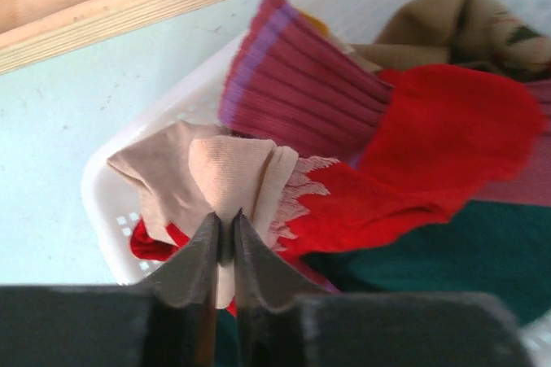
The remaining forward travel before the fingers are even with the white basket at [347, 4] is 0.154 m.
The sock at [304, 100] lies ahead of the gripper tips, along the gripper axis, by 0.088 m.
To grasp the white basket at [347, 4], the jaws have to slide right.
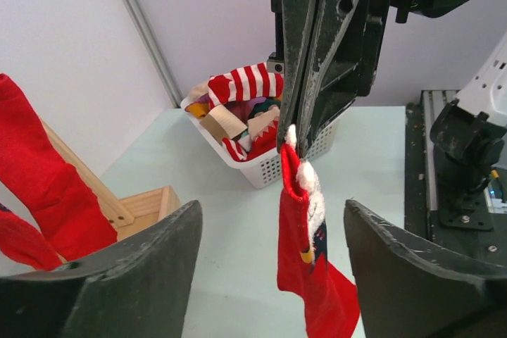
The remaining forward travel before the fingers are even with the red sock at [16, 153] is 0.098 m.
The white basket at [260, 169] lies ahead of the gripper tips, along the gripper axis, by 0.274 m.
To grasp the white basket at [260, 169], the jaws have to slide left.
